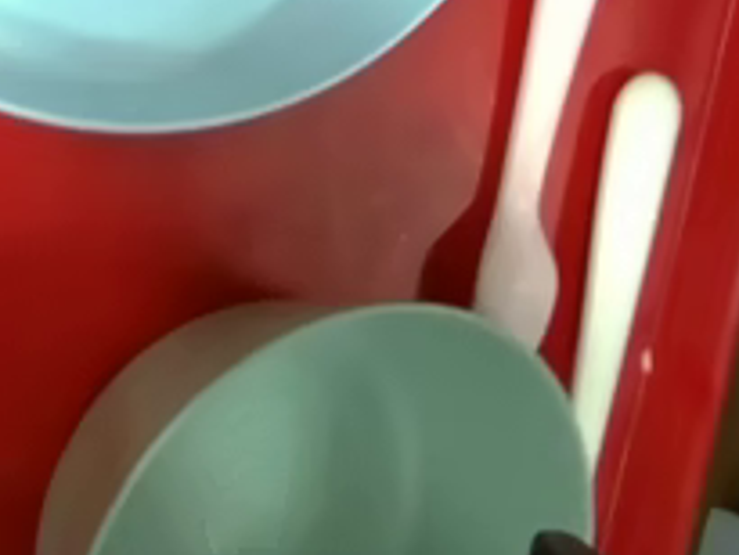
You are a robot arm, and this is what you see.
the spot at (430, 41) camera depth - 261 millimetres.
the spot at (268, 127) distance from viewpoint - 243 millimetres.
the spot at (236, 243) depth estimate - 246 millimetres.
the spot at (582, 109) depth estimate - 291 millimetres.
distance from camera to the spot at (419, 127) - 265 millimetres.
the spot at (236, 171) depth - 241 millimetres.
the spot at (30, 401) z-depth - 228 millimetres.
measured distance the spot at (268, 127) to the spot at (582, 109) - 87 millimetres.
